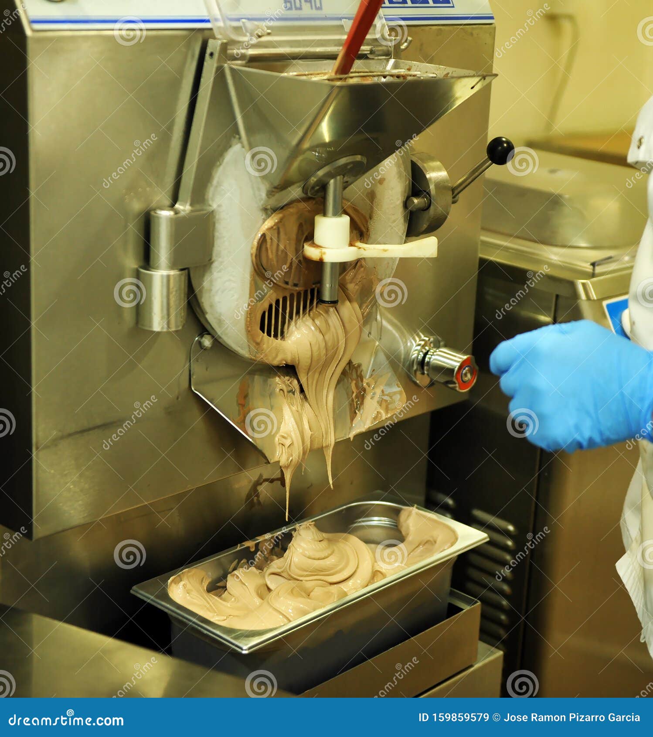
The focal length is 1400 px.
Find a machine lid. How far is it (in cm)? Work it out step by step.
Location: (565, 201)
Opposite edges: (486, 191), (646, 210)
Size in the image = √((646 − 486)² + (210 − 191)²) = 161 px
Physical size ≈ 20.8 cm
Depth = focal length × physical size / size in the image = 1400 × 20.8 / 161 = 180.9 cm
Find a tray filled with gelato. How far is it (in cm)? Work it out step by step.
Location: (314, 592)
Opposite edges: (173, 631), (486, 539)
Size in the image = √((486 − 173)² + (631 − 539)²) = 326 px
Physical size ≈ 34.4 cm
Depth = focal length × physical size / size in the image = 1400 × 34.4 / 326 = 147.7 cm
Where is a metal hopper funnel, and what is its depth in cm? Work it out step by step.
Location: (340, 112)
Opposite edges: (238, 127), (490, 81)
Size in the image = √((490 − 238)² + (127 − 81)²) = 256 px
Physical size ≈ 23.3 cm
Depth = focal length × physical size / size in the image = 1400 × 23.3 / 256 = 127.4 cm
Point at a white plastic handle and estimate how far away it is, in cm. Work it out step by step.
Location: (373, 250)
Opposite edges: (304, 255), (436, 249)
Size in the image = √((436 − 304)² + (255 − 249)²) = 132 px
Physical size ≈ 12.7 cm
Depth = focal length × physical size / size in the image = 1400 × 12.7 / 132 = 134.7 cm
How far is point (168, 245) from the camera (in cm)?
128.3
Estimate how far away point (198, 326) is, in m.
1.357
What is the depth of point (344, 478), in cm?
170.4
